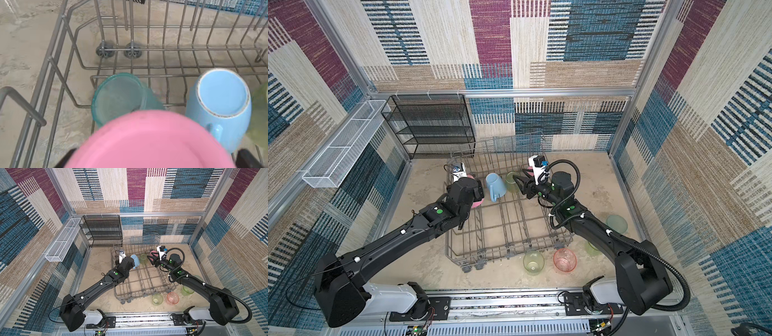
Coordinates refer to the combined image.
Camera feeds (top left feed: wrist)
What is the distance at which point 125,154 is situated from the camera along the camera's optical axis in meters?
0.073

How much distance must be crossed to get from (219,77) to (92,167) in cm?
19.8

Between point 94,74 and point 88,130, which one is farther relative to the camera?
point 94,74

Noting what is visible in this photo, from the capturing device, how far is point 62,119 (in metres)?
0.372

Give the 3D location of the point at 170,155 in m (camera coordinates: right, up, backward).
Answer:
(0.012, -0.021, -0.071)

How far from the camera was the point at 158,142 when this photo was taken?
0.074m

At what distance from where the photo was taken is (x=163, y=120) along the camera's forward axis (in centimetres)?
7.8

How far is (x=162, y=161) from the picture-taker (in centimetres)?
7.1

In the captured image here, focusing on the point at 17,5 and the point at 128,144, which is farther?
the point at 17,5

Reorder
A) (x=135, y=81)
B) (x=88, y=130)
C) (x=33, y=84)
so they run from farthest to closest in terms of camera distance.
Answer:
(x=33, y=84)
(x=88, y=130)
(x=135, y=81)

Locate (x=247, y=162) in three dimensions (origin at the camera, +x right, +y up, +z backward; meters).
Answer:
(0.048, -0.030, -0.090)

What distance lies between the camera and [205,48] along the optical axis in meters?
0.423

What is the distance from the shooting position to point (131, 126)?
7.9 centimetres

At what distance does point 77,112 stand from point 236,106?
0.254 m

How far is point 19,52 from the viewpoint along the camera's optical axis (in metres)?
0.436

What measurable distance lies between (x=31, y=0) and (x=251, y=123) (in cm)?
51.8

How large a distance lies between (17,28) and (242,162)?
1.620 feet
